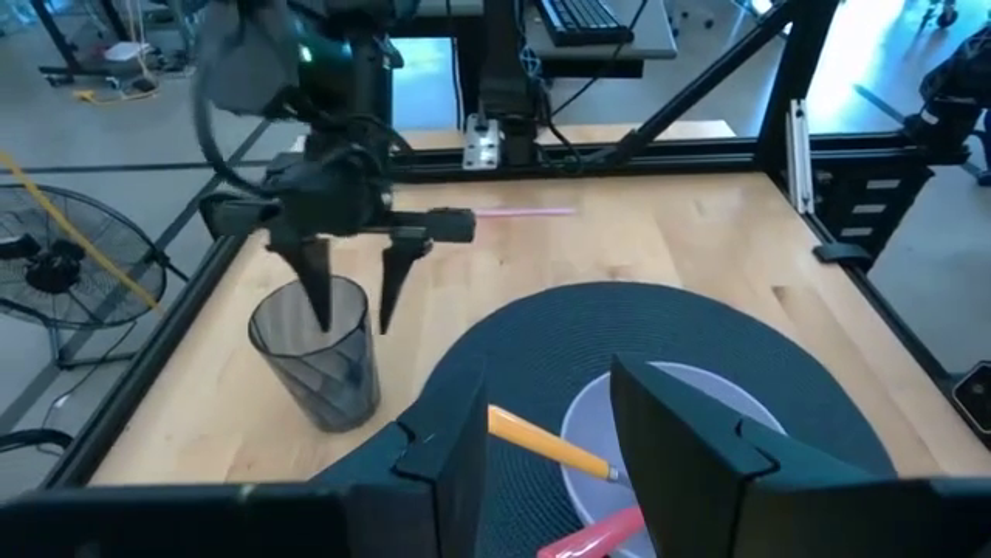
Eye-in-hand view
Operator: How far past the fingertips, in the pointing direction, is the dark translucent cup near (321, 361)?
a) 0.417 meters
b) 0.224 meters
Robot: b
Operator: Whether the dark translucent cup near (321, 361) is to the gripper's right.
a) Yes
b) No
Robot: b
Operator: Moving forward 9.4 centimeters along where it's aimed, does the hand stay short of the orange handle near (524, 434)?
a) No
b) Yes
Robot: b
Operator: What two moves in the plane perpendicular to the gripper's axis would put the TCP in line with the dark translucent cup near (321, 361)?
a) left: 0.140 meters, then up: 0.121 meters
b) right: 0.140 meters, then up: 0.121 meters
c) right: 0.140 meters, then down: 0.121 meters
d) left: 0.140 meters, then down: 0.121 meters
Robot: d
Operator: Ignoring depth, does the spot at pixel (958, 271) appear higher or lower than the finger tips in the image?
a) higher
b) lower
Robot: a
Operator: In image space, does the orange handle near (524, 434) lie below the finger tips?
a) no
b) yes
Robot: b
